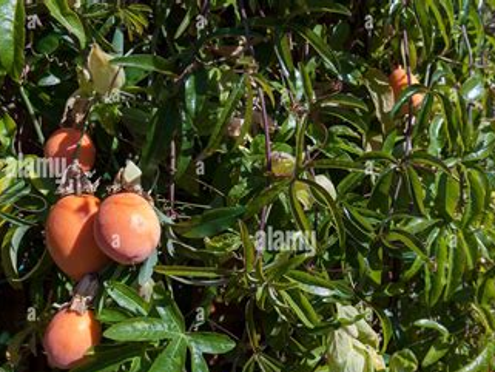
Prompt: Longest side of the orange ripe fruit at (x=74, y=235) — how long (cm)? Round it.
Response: 6cm, roughly.

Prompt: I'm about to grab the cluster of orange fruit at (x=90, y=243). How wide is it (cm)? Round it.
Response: 7cm wide.

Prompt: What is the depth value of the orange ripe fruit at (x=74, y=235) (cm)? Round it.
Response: Maybe 73cm.

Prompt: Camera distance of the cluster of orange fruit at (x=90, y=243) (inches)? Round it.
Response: 29in.

